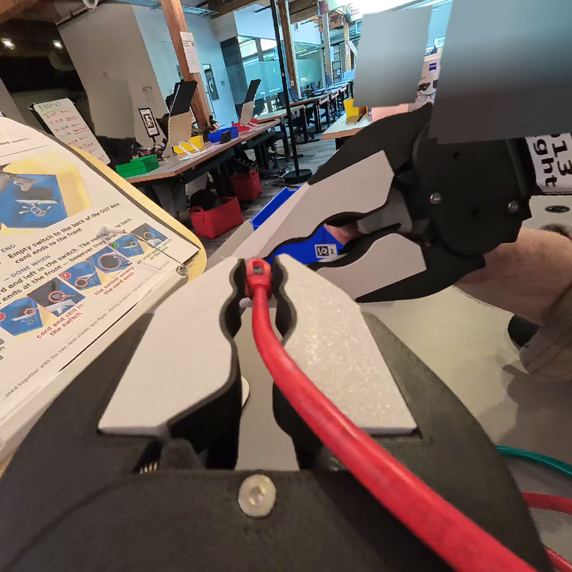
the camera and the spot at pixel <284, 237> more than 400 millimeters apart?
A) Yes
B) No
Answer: B)
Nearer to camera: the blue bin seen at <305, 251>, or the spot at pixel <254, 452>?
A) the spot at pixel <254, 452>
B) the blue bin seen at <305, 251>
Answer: A)
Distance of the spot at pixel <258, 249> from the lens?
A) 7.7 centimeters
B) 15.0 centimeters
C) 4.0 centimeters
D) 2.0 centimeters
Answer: B)
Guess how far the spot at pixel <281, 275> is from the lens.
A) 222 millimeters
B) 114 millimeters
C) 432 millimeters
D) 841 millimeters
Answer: B)
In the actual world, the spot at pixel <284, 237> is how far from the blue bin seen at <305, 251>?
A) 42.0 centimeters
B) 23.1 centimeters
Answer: A)
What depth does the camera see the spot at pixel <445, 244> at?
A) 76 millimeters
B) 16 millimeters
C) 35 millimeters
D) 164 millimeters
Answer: D)
